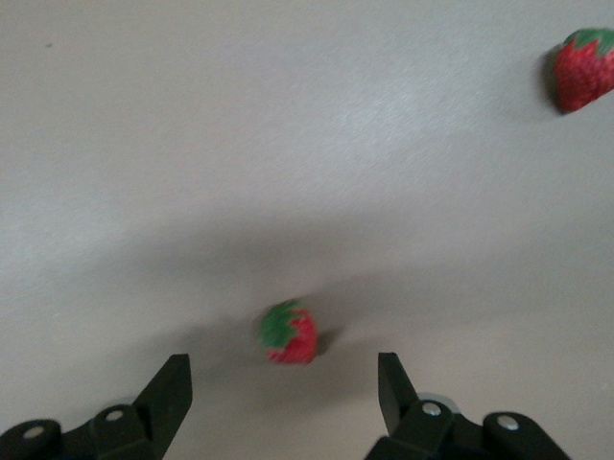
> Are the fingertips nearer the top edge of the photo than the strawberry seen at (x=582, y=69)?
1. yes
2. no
2
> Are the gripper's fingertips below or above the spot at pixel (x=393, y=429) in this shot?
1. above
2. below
1
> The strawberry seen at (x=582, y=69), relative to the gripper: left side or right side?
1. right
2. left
1
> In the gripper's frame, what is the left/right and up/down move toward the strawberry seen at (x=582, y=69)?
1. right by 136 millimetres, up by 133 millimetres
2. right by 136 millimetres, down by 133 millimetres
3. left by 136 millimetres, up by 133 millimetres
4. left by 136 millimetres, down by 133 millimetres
1
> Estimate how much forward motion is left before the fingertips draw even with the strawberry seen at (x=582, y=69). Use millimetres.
19 millimetres
